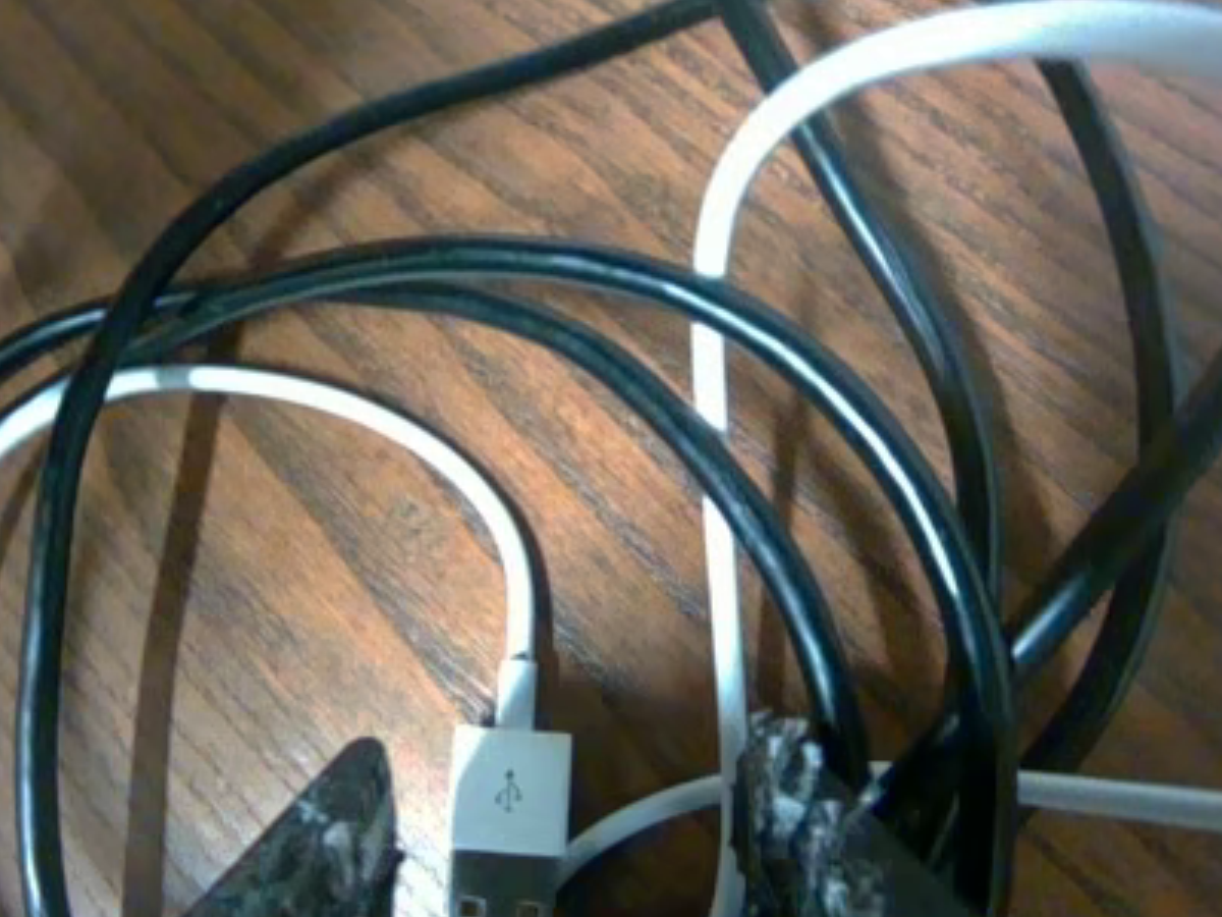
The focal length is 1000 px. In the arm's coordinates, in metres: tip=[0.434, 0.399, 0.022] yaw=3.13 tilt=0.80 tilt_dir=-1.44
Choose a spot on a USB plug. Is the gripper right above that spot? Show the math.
USB plug: at (508, 759)
Where the gripper would land: (559, 841)
Gap right in the image ≈ -0.005 m
Gap up in the image ≈ 0.008 m
Image right, in the arm's axes = (cos(yaw), sin(yaw)) = (cos(3.13), sin(3.13)) = (-1.000, 0.012)
Image up, in the arm's axes = (-sin(yaw), cos(yaw)) = (-0.012, -1.000)
Move = gap right · image right + gap up · image up = -0.005 · (-1.000, 0.012) + 0.008 · (-0.012, -1.000) = (0.005, -0.008) m
Target = tip + move = (0.434, 0.399) + (0.005, -0.008) = (0.439, 0.391) m
Length of the move = √(0.005² + (-0.008)²) = 0.009 m
Lined up (within 0.02 m)? 0.009 < 0.02, so yes
